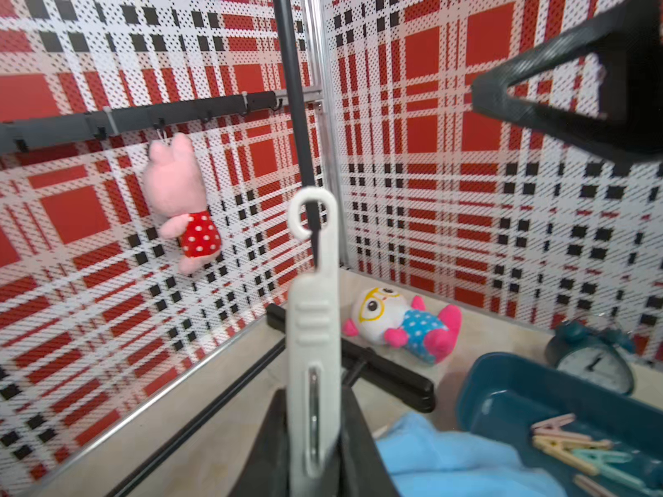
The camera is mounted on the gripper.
Question: Can you tell if the point at <610, 439> is closer to the camera than the point at <175, 346>?
Answer: yes

Question: What's the camera depth reading for the point at <618, 346>? Answer in centimetres.
Answer: 41 cm

Question: How far does the camera sit from the point at <382, 19>? Answer in centimetres.
Answer: 58 cm

Question: ok so the point at <523, 124> and the point at <402, 329>, which one is further away from the camera in this shot
Answer: the point at <402, 329>

Question: Find the distance between the point at <369, 338> and the camera. Answer in centimetres.
Answer: 53 cm

Question: Tell me the distance between the point at <523, 124> and the point at <369, 338>. Answer in centimetres.
Answer: 44 cm

Question: Between the point at <402, 329> and the point at <618, 346>, what's the distance? Answer in centimetres.
Answer: 28 cm

